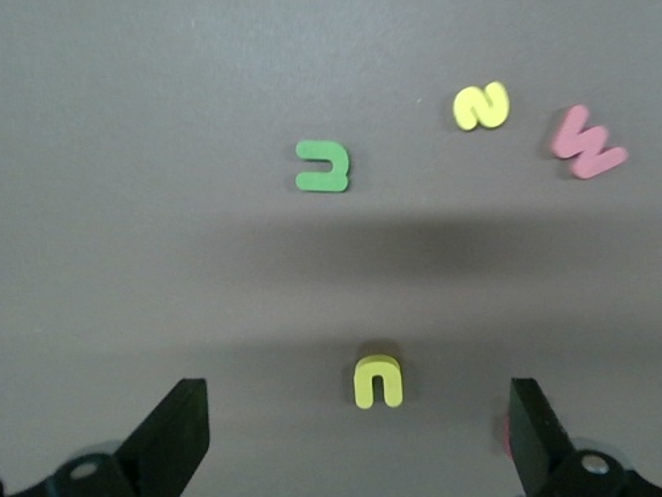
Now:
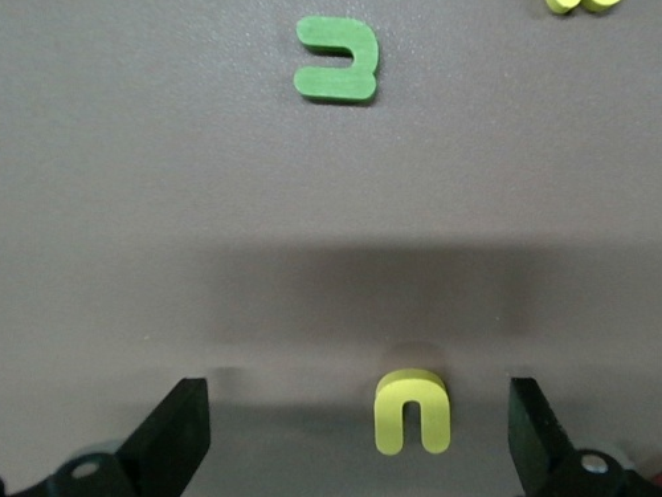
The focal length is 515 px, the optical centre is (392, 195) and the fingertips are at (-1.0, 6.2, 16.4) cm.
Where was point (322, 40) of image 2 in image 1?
[312, 155]
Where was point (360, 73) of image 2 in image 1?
[337, 175]
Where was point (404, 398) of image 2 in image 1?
[373, 373]
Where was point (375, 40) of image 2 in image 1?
[346, 154]
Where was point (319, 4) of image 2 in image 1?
[310, 133]
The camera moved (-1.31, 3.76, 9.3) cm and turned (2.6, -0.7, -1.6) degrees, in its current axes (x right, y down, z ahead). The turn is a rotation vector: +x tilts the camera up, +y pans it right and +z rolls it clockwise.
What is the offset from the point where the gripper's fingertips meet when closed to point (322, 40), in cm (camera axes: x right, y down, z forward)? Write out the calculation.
Same point in image 1: (312, 155)
Lens distortion: small
With the camera's turn undone = (312, 155) rotated by (-2.6, 0.7, 1.6) degrees = (319, 176)
Parallax in y = 176 - 40 = 136 px
Pixels from centre = 176 - 195 = -19 px
Depth = (focal length * move down - pixels from centre * move ahead) / parallax = (515 * 3.76 - (-19) * 9.3) / 136 = (1936.4 - (-176.7)) / 136 = 2113.1 / 136 = 15.5 cm
Right of the camera = (x - centre x) * depth / focal length = (322 - 392) * 15.5 / 515 = -2.1 cm
Down from the camera = (y - centre y) * depth / focal length = (40 - 195) * 15.5 / 515 = -4.7 cm
From the fingertips = (right, down, depth) - fingertips = (-2.1, -4.7, 15.5) - (-1.0, 6.2, 16.4) = (-1.1, -10.9, -0.9) cm
Between the fingers? no
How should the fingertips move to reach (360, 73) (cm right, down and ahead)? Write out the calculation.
Same point in image 1: (337, 175)
Lens distortion: small
With the camera's turn undone = (337, 175) rotated by (-2.6, 0.7, 1.6) degrees = (344, 197)
Parallax in y = 197 - 73 = 124 px
Pixels from centre = 197 - 195 = 2 px
Depth = (focal length * move down - pixels from centre * move ahead) / parallax = (515 * 3.76 - 2 * 9.3) / 124 = (1936.4 - 18.6) / 124 = 1917.8 / 124 = 15.5 cm
Right of the camera = (x - centre x) * depth / focal length = (360 - 392) * 15.5 / 515 = -1.0 cm
Down from the camera = (y - centre y) * depth / focal length = (73 - 195) * 15.5 / 515 = -3.7 cm
From the fingertips = (right, down, depth) - fingertips = (-1.0, -3.7, 15.5) - (-1.0, 6.2, 16.4) = (0.0, -9.9, -0.9) cm
Between the fingers? no
